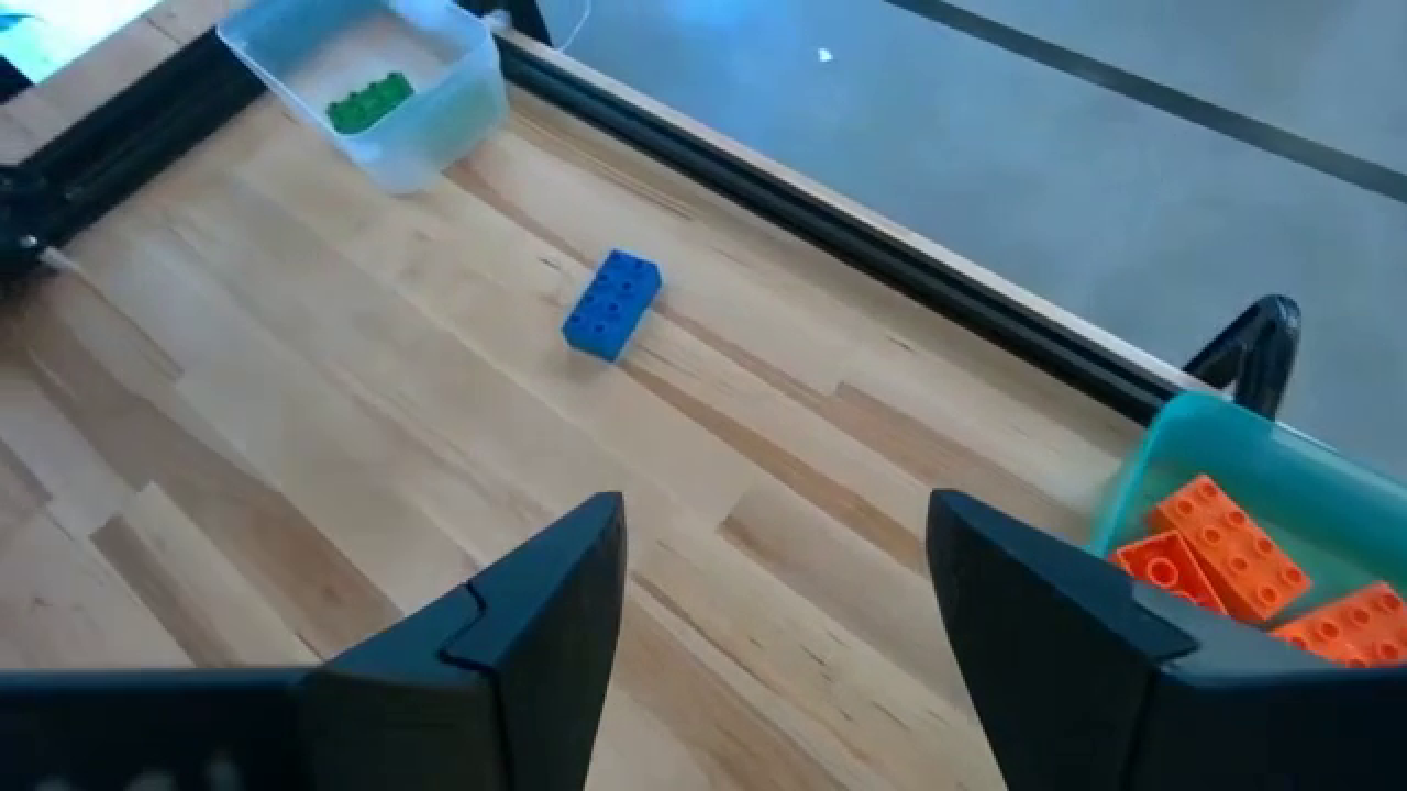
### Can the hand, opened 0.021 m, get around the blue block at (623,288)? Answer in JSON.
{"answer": false}

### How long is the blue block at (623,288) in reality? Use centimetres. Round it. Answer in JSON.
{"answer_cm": 7}

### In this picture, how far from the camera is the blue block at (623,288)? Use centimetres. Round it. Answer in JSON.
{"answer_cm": 44}

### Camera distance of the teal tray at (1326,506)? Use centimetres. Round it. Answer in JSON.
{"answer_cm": 33}

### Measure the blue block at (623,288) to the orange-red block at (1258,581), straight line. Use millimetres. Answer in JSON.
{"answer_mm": 360}

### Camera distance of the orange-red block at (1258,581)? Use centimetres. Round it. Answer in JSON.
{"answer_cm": 33}

